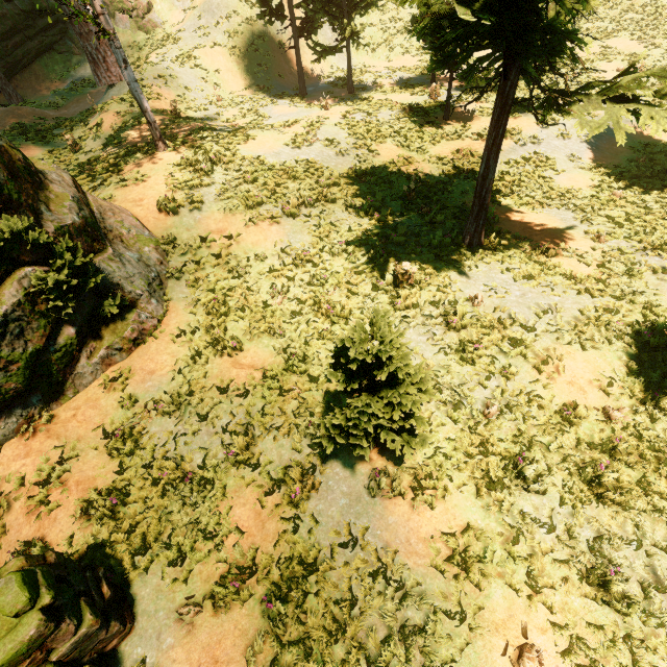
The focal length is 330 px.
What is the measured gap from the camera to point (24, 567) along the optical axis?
166 inches

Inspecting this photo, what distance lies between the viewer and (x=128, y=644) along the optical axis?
16.5 feet

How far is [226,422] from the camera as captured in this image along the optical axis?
7438mm

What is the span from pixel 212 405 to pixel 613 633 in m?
7.78

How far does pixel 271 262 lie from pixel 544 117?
7.80 metres

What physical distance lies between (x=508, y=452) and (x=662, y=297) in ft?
20.1

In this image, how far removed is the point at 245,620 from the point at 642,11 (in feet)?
124

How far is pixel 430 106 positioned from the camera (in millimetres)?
18000

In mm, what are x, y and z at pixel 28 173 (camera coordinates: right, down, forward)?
(-6934, -3639, 7586)

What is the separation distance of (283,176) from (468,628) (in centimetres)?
1352

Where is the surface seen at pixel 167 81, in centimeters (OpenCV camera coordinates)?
(-1017, -1540, 2041)

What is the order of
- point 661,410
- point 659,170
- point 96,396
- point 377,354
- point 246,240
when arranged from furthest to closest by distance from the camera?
1. point 659,170
2. point 246,240
3. point 96,396
4. point 661,410
5. point 377,354

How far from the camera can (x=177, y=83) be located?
20766 millimetres

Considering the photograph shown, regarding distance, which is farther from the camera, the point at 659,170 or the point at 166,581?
the point at 659,170

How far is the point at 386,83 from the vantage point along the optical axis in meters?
22.2

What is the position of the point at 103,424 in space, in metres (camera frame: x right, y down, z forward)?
(-5.25, 2.08, 7.62)

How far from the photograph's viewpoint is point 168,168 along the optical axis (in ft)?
40.9

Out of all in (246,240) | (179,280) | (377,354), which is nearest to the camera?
(377,354)

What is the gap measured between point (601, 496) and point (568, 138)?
17.0 m

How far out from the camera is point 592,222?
37.9ft

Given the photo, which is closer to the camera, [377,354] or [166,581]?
[377,354]

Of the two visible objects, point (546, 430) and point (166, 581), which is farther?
point (546, 430)

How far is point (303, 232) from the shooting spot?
1118cm
